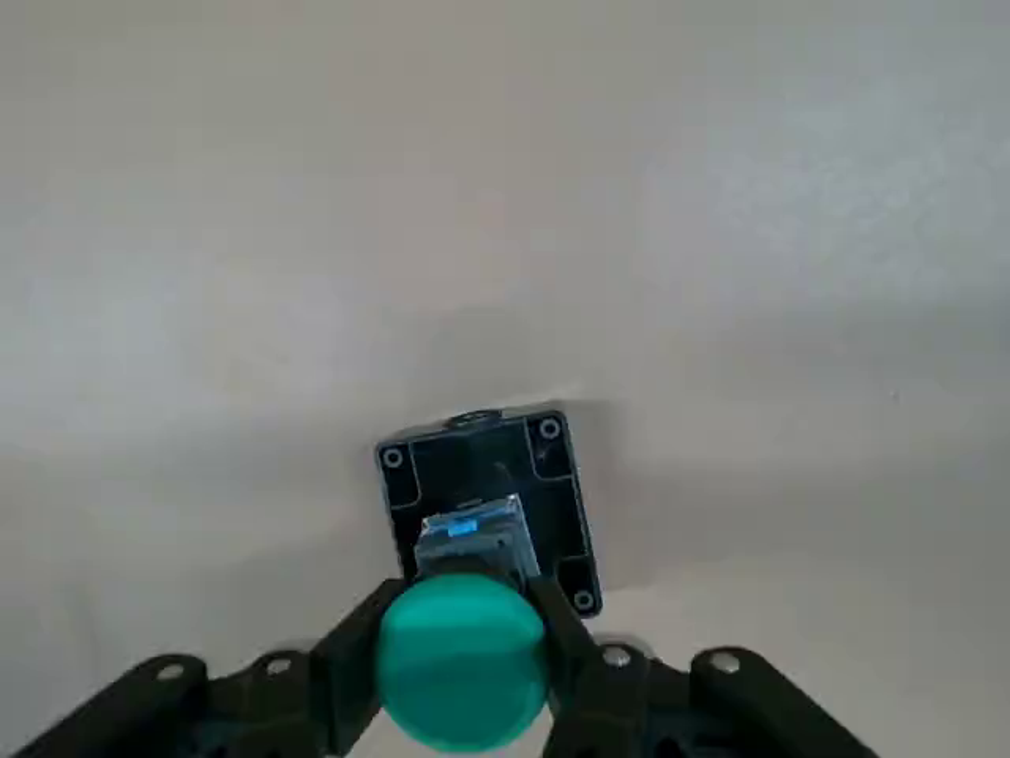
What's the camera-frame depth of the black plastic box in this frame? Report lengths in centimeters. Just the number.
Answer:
22.5
